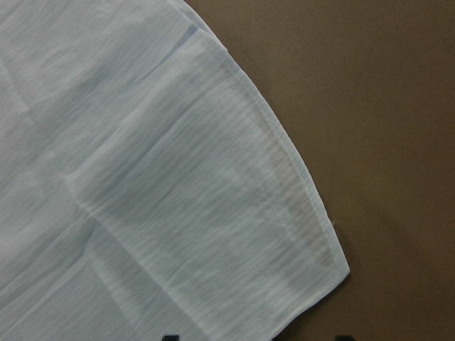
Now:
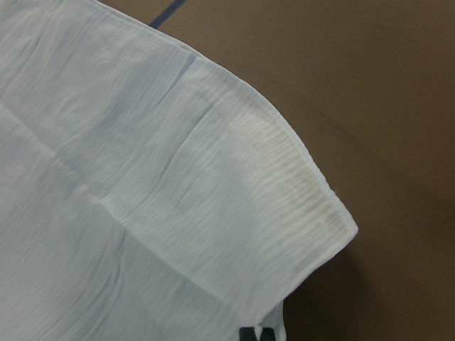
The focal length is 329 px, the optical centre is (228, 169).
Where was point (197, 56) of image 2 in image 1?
[200, 28]
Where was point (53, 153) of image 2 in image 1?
[26, 108]
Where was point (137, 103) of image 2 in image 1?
[123, 71]
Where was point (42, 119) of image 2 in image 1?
[25, 68]
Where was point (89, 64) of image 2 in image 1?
[85, 14]
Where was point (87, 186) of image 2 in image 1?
[53, 153]
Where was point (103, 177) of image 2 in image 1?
[71, 147]
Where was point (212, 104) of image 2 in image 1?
[204, 89]
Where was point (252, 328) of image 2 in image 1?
out of view
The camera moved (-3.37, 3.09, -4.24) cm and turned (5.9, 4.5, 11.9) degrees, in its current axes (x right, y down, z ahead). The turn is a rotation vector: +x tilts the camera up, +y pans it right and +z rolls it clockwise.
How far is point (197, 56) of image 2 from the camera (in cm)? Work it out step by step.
Match in image 1: (200, 28)
Lens distortion: small
Without the rotation = (200, 28) rotated by (-5.9, -4.5, -11.9) degrees = (151, 76)
Shift in x = 151 - 197 = -46 px
Pixels from centre = 151 - 228 = -77 px
Depth = (focal length × move right - pixels from centre × move ahead) / shift = (329 × (-3.37) - (-77) × (-4.24)) / (-46) = (-1108.73 - 326.48) / (-46) = -1435.21 / (-46) = 31.2 cm
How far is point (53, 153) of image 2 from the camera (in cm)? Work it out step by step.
Match in image 1: (26, 108)
Lens distortion: small
Without the rotation = (26, 108) rotated by (-5.9, -4.5, -11.9) degrees = (-15, 187)
Shift in x = -15 - 53 = -68 px
Pixels from centre = -15 - 228 = -243 px
Depth = (focal length × move right - pixels from centre × move ahead) / shift = (329 × (-3.37) - (-243) × (-4.24)) / (-68) = (-1108.73 - 1030.32) / (-68) = -2139.05 / (-68) = 31.5 cm
